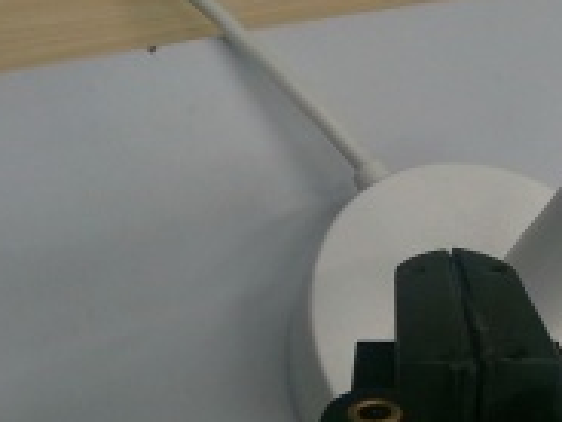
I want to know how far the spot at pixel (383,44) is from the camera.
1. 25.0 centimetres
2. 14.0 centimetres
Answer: 1
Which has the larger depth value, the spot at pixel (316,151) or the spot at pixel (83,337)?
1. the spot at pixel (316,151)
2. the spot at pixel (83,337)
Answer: 1
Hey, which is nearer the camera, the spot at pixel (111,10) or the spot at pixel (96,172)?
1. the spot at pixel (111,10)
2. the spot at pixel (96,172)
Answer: 2
